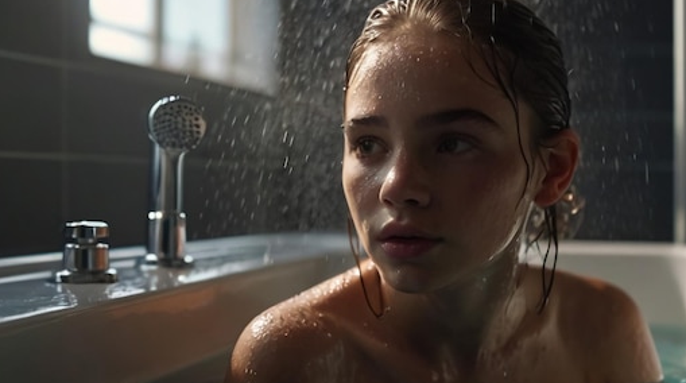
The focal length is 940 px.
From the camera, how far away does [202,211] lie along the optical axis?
117 centimetres

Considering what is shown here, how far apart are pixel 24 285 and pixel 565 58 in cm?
61

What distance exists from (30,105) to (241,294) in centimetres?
40

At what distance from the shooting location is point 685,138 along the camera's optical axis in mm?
1874

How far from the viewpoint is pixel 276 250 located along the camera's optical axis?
1.30 m

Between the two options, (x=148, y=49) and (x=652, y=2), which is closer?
(x=148, y=49)

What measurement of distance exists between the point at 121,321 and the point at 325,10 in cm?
37

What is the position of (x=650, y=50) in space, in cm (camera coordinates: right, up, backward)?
(57, 26, -172)

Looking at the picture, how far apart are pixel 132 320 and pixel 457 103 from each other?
0.37 m

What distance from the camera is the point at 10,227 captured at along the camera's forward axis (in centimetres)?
118

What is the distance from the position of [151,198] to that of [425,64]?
490 mm

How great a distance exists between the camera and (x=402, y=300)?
88cm

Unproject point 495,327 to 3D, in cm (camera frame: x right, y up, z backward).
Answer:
(15, -13, -91)

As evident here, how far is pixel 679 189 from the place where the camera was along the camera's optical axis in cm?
187

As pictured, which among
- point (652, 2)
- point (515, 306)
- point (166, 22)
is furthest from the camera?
point (652, 2)

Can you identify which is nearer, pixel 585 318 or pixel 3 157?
pixel 585 318

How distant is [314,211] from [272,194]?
6cm

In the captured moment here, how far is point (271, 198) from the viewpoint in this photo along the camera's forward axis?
1124 millimetres

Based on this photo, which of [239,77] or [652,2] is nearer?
[239,77]

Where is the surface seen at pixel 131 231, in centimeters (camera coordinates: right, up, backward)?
(-26, -5, -116)

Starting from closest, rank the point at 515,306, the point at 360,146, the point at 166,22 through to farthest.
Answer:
the point at 360,146
the point at 515,306
the point at 166,22

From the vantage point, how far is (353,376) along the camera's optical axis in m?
0.84

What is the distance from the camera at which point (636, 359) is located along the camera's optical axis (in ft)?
3.27
